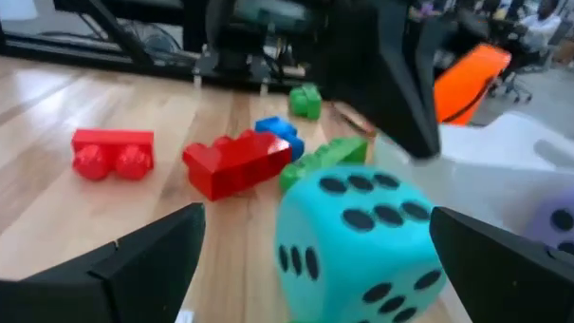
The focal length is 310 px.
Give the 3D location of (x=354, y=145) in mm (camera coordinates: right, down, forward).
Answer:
(74, -17, 339)

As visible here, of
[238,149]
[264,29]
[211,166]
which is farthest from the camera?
[238,149]

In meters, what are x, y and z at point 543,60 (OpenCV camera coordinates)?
(3.514, -1.385, 4.188)

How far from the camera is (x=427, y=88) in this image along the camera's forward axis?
15.9cm

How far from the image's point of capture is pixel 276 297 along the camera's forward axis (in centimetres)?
20.2

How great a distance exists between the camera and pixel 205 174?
264 mm

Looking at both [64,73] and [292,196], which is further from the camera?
[64,73]

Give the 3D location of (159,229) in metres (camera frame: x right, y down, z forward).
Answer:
(-0.034, 0.018, 0.084)

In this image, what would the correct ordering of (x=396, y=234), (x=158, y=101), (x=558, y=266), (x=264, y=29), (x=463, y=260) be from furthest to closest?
(x=158, y=101) > (x=264, y=29) > (x=396, y=234) > (x=463, y=260) > (x=558, y=266)

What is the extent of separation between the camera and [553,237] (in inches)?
8.92

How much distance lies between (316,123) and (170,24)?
590 millimetres

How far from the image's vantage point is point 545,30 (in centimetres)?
389.3

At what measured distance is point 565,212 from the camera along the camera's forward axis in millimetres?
220

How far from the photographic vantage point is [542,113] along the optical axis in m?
3.782

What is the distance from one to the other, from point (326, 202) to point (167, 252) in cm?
8.7

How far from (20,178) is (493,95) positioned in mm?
5013

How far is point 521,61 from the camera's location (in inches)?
162.91

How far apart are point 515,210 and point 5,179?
425mm

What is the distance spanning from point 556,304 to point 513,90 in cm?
536.3

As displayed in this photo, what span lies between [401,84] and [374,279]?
9.2 centimetres

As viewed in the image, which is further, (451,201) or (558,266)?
(451,201)

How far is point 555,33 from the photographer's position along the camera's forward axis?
3.942 meters

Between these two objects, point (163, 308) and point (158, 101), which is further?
point (158, 101)
